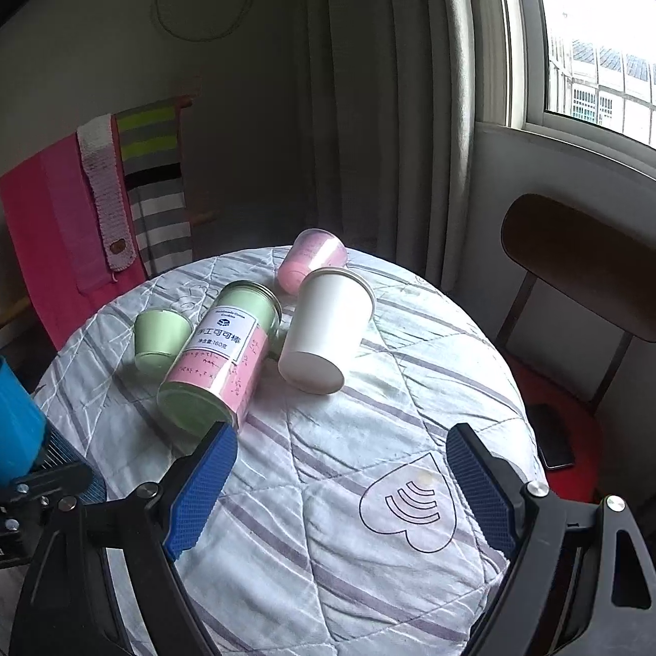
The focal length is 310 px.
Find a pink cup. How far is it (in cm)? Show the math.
Position in the image: (310, 260)
Edges: (276, 278), (339, 239)
Span in pixels = √((339 − 276)² + (278 − 239)²) = 74 px
Real span ≈ 8.6 cm
Depth = focal length × real span ÷ span in pixels = 310 × 8.6 ÷ 74 = 36.0 cm
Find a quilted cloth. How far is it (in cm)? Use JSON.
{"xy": [345, 480], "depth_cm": 18.9}
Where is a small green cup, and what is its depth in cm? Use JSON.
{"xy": [159, 341], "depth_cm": 24.3}
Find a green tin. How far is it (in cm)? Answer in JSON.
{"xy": [219, 359], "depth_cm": 20.1}
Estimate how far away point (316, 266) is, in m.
0.329
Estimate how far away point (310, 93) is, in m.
0.843
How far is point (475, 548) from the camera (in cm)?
14.6
